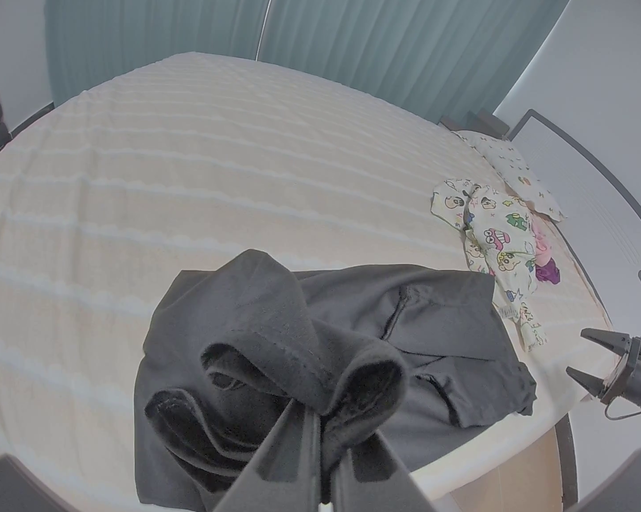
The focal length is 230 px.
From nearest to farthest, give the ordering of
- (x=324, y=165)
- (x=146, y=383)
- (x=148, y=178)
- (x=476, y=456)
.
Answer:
(x=146, y=383), (x=476, y=456), (x=148, y=178), (x=324, y=165)

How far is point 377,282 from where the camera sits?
24.1 cm

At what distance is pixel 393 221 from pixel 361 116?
0.527m

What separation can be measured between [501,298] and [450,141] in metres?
1.002

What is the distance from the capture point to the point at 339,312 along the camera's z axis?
20.9cm

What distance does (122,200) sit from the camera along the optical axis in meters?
0.220

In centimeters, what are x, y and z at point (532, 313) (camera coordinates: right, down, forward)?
(42.3, 10.7, 34.6)

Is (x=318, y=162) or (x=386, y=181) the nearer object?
(x=318, y=162)

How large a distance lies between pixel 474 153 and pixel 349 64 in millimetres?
911

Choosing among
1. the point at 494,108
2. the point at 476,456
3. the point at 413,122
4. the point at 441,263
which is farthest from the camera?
the point at 494,108

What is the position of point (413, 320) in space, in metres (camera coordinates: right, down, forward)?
(0.097, 0.067, 0.224)

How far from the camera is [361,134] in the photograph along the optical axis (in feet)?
1.855

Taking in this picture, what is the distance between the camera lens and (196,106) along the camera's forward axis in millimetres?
414

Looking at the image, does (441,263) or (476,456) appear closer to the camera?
(476,456)

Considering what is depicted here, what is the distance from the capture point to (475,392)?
180 millimetres

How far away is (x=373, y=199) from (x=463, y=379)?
11.46 inches

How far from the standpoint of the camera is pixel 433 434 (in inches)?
6.12

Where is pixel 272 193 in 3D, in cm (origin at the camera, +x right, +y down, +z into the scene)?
(-6.4, -8.4, 30.1)

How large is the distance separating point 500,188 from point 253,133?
98.9 cm

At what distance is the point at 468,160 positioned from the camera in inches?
34.36

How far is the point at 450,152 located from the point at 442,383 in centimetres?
94.3

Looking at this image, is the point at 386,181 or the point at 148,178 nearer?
the point at 148,178

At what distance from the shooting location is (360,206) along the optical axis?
0.349m
